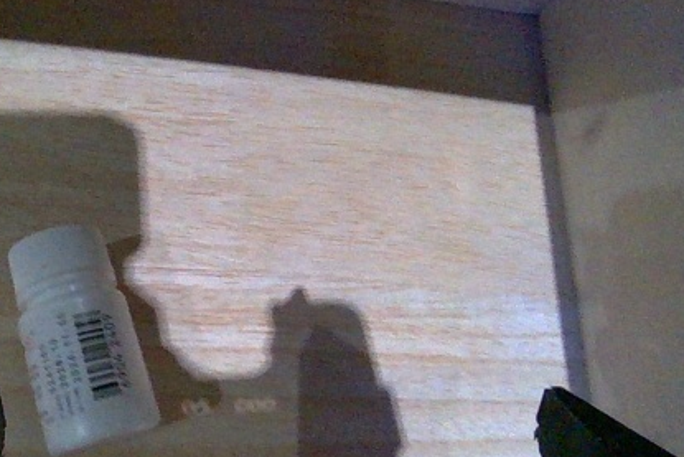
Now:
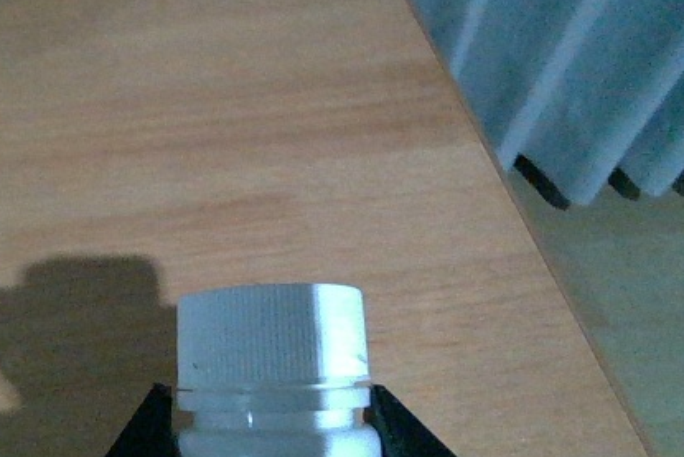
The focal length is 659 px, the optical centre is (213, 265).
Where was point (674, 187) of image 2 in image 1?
out of view
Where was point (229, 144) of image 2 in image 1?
out of view
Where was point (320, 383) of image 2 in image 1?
moved
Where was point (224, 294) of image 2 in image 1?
moved
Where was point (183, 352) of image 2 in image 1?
moved
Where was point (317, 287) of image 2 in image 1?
moved
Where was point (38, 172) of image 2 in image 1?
out of view
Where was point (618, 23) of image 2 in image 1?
out of view
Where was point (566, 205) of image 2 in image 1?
out of view
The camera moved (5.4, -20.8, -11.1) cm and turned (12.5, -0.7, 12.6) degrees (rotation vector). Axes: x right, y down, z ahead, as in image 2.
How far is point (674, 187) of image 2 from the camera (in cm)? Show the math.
In image 1: out of view, so can't triangulate
Depth ≈ 94.1 cm
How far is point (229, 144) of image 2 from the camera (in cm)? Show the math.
In image 1: out of view, so can't triangulate
Depth ≈ 27.5 cm
